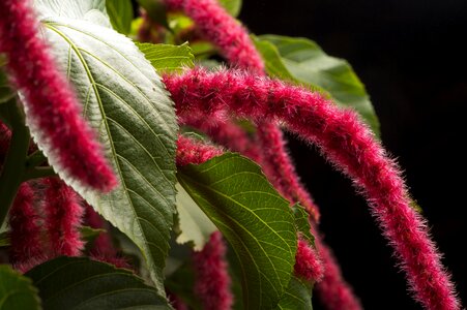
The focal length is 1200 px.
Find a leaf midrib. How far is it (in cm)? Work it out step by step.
Pixel: (108, 132)
Endpoints: (50, 23), (153, 265)
Apparent span = sqrt((153 - 50)**2 + (265 - 23)**2) = 263 px
Actual span ~ 14.4 cm
Distance = focal length * actual span / apparent span = 1200 * 14.4 / 263 = 65.7 cm
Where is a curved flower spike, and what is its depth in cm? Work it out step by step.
Pixel: (62, 218)
Endpoints: (56, 177), (68, 255)
Apparent span = sqrt((68 - 56)**2 + (255 - 177)**2) = 79 px
Actual span ~ 4.6 cm
Distance = focal length * actual span / apparent span = 1200 * 4.6 / 79 = 69.9 cm
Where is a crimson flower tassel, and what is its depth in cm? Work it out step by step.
Pixel: (25, 229)
Endpoints: (23, 183), (26, 269)
Apparent span = sqrt((26 - 23)**2 + (269 - 183)**2) = 86 px
Actual span ~ 5.1 cm
Distance = focal length * actual span / apparent span = 1200 * 5.1 / 86 = 71.2 cm
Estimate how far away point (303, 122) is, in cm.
68.6
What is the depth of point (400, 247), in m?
0.68
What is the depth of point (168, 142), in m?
0.67
